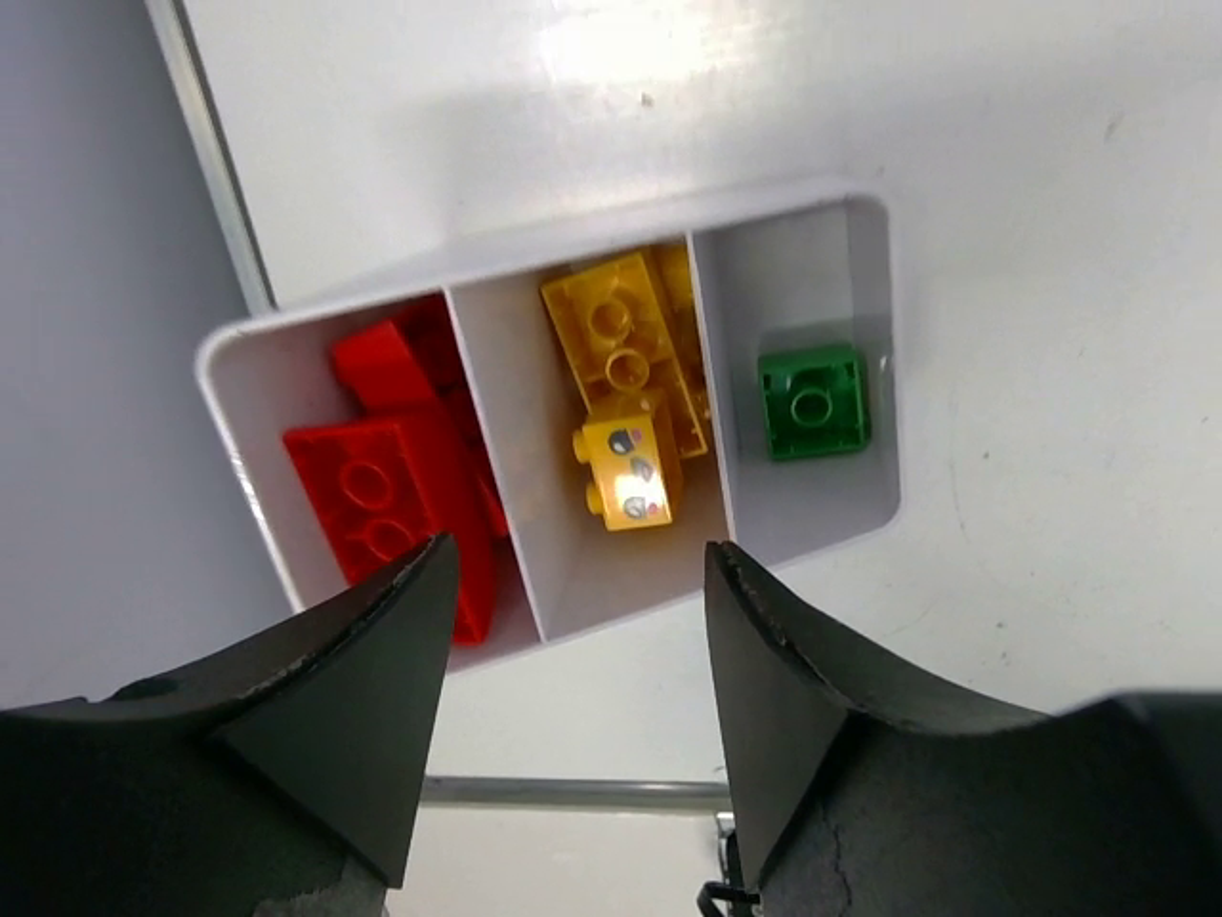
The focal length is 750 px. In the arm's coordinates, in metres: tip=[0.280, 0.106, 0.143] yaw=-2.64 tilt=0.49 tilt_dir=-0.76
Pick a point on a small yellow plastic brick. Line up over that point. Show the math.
Small yellow plastic brick: pixel (625, 440)
Spot straight below the gripper: (624, 440)
Gap right in the picture ≈ 0.000 m
Gap up in the picture ≈ 0.000 m
Picture right, in the arm's axes = (cos(yaw), sin(yaw)) = (cos(-2.64), sin(-2.64)) = (-0.877, -0.481)
Picture up, in the arm's axes = (-sin(yaw), cos(yaw)) = (0.481, -0.877)
Move = gap right × picture right + gap up × picture up = 0.000 × (-0.877, -0.481) + 0.000 × (0.481, -0.877) = (0.000, 0.000) m
Goal = tip + move = (0.280, 0.106) + (0.000, 0.000) = (0.280, 0.106) m
Length of the move = √(0.000² + 0.000²) = 0.000 m
Lined up to begin with (within 0.02 m)? 0.000 < 0.02, so yes
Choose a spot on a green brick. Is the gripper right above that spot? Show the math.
Green brick: pixel (816, 409)
Spot straight below the gripper: (624, 440)
Gap right in the picture ≈ 0.056 m
Gap up in the picture ≈ -0.009 m (measured in the arm's xy plane; from this camera angle, the point appears above the landing spot)
Picture right, in the arm's axes = (cos(yaw), sin(yaw)) = (cos(-2.64), sin(-2.64)) = (-0.877, -0.481)
Picture up, in the arm's axes = (-sin(yaw), cos(yaw)) = (0.481, -0.877)
Move = gap right × picture right + gap up × picture up = 0.056 × (-0.877, -0.481) + (-0.009) × (0.481, -0.877) = (-0.053, -0.019) m
Goal = tip + move = (0.280, 0.106) + (-0.053, -0.019) = (0.227, 0.087) m
Length of the move = √((-0.053)² + (-0.019)²) = 0.056 m
Lined up (within 0.02 m)? 0.056 ≥ 0.02, so no
